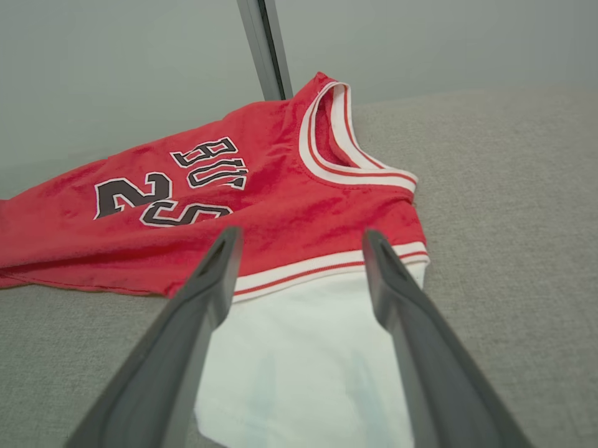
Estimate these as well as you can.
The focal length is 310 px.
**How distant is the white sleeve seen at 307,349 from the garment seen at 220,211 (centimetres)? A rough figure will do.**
approx 13 centimetres

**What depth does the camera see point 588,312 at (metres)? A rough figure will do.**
Somewhere near 0.15 metres.

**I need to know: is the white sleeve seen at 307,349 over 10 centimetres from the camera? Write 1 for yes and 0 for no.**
1

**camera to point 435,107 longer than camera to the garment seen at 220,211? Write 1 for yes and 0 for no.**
1

